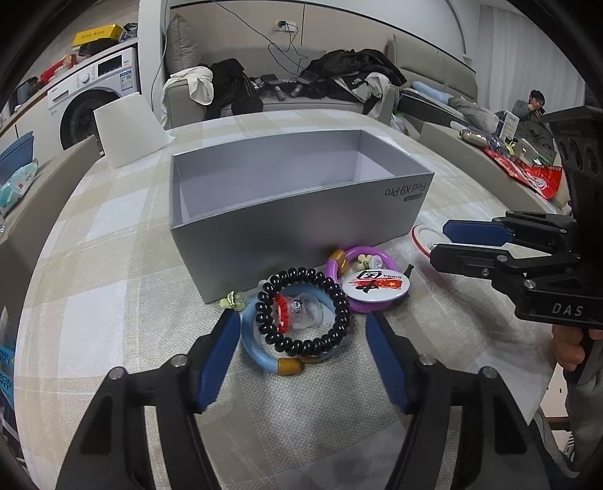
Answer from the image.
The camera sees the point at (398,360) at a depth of 7.3cm.
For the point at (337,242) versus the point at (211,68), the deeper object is the point at (211,68).
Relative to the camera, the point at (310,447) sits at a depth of 8.5cm.
